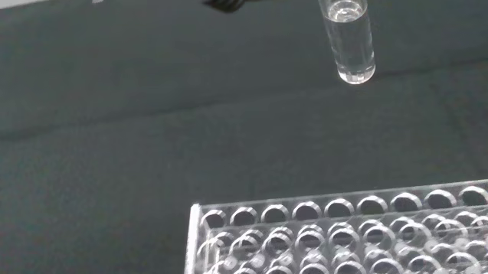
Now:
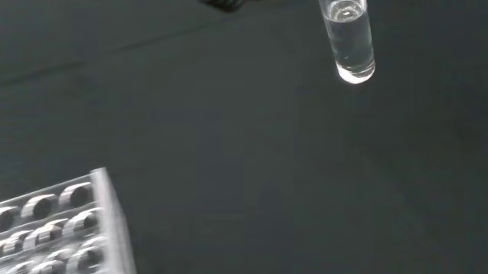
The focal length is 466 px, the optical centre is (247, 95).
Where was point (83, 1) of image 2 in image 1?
[427, 20]
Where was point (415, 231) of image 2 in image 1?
out of view
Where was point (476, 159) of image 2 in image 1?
out of view
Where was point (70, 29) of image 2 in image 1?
[420, 45]
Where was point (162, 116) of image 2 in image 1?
out of view
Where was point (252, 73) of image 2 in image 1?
out of view
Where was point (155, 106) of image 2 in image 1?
out of view
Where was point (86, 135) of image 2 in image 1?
[457, 149]
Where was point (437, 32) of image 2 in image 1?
out of view
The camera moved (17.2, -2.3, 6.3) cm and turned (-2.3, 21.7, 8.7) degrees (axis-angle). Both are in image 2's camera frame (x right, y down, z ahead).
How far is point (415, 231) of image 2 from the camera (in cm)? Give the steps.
In image 1: out of view, so can't triangulate
Depth by eye: about 37.9 cm
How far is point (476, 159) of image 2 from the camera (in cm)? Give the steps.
In image 1: out of view, so can't triangulate
Depth by eye: about 42.8 cm
